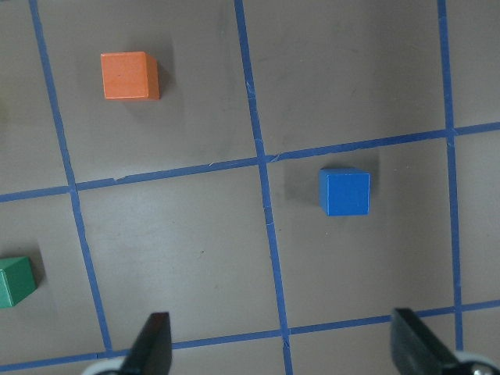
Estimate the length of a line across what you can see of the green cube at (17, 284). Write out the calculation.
Real span ≈ 5.7 cm
Endpoints: (17, 257), (17, 302)
Span in the image = 302 - 257 = 45 px
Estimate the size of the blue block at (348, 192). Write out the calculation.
Real span ≈ 5.8 cm
Endpoints: (319, 192), (369, 192)
Span in the image = 369 - 319 = 50 px
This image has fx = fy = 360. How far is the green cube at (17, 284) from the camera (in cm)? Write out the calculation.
Distance = focal length * real span / span in the image = 360 * 5.7 / 45 = 45.6 cm
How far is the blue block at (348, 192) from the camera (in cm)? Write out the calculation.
Distance = focal length * real span / span in the image = 360 * 5.8 / 50 = 41.8 cm
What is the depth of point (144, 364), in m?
0.11
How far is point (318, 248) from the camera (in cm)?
47.8
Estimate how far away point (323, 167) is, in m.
0.46
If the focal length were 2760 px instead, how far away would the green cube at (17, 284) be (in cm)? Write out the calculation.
Distance = focal length * real span / span in the image = 2760 * 5.7 / 45 = 349.6 cm
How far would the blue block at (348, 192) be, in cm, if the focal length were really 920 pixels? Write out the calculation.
Distance = focal length * real span / span in the image = 920 * 5.8 / 50 = 106.7 cm
